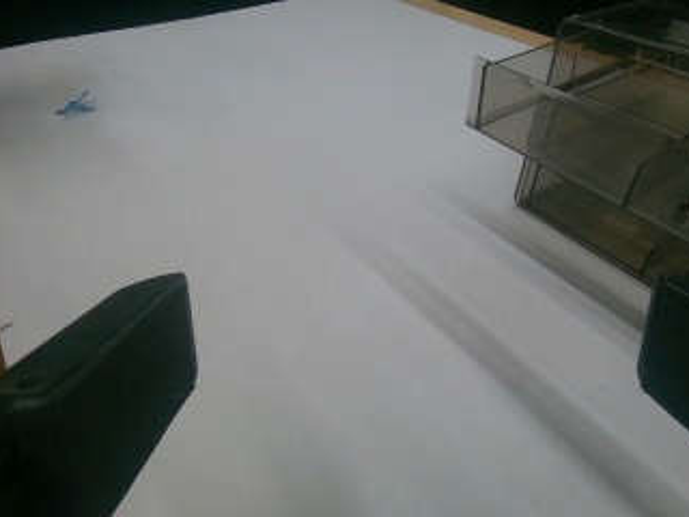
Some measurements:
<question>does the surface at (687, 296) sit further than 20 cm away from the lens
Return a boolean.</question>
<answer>false</answer>
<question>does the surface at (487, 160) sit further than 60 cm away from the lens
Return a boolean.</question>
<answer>false</answer>
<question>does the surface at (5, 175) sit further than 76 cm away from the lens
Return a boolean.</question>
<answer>false</answer>
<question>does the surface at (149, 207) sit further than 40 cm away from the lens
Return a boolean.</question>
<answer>false</answer>
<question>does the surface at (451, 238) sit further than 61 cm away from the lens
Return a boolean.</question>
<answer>false</answer>
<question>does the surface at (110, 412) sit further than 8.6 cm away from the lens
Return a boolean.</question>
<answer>false</answer>
